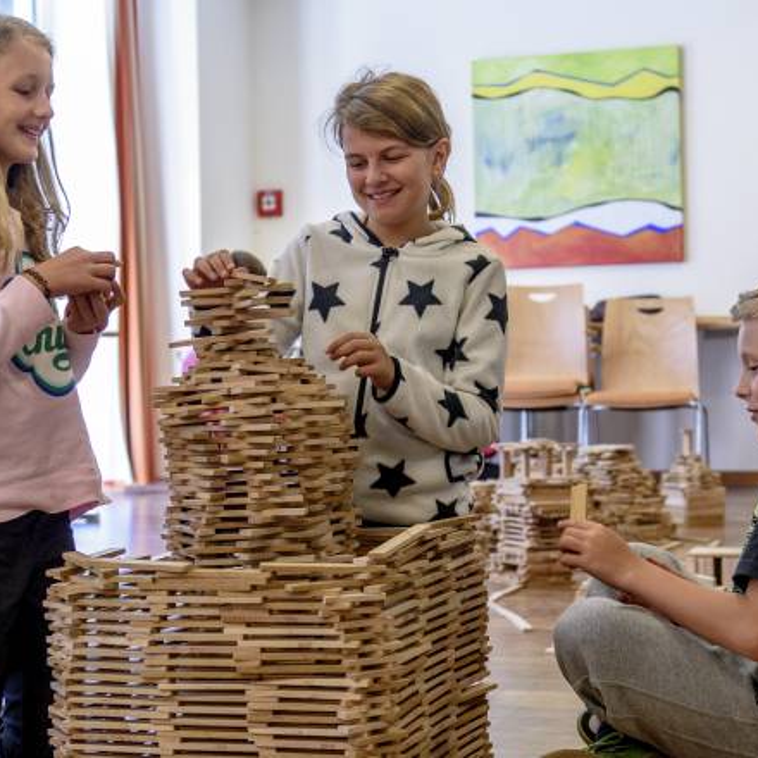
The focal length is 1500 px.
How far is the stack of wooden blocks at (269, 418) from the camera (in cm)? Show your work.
Opposite edges: (249, 273), (249, 566)
Real span ≈ 38.4 cm
Span in pixels = 566 − 273 = 293 px
Depth = focal length × real span / span in pixels = 1500 × 38.4 / 293 = 196.6 cm
